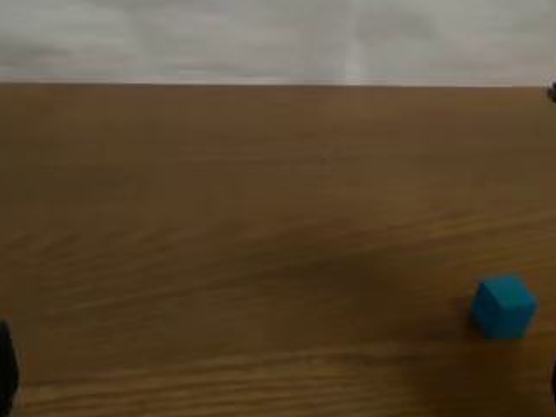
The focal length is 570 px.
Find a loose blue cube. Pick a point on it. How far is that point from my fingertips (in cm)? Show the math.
Where the fingertips would meet: pixel (279, 360), depth ≈ 9.6 cm
Loose blue cube: pixel (504, 306), depth ≈ 33.8 cm
Forward = object depth - fingertip depth = 33.8 - 9.6 = 24.2 cm
Right of the fingertips ≈ 13.6 cm
Down from the fingertips ≈ 5.7 cm
Distance = sqrt(forward^2 + right^2 + down^2) = sqrt(24.2^2 + 13.6^2 + 5.7^2) = 28.3 cm
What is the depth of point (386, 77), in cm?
69.6
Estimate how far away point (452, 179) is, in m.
0.515
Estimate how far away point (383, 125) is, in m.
0.598
